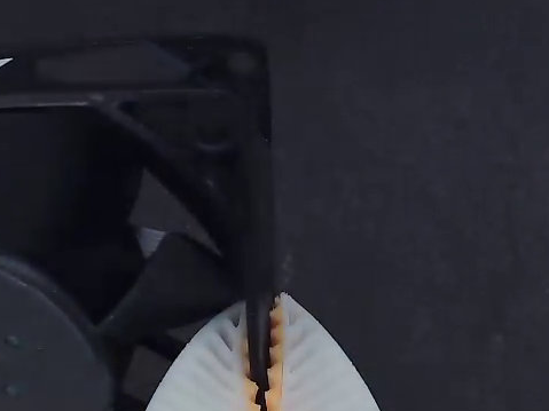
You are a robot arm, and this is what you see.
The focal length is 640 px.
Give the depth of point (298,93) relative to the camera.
Approximately 10.6 inches
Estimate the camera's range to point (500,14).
Approximately 9.6 inches
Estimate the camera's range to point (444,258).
Approximately 11.0 inches
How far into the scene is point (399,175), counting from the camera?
Approximately 10.8 inches
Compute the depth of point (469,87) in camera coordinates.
Approximately 10.1 inches
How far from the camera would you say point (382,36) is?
Approximately 10.1 inches
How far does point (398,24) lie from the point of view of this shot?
Approximately 10.0 inches
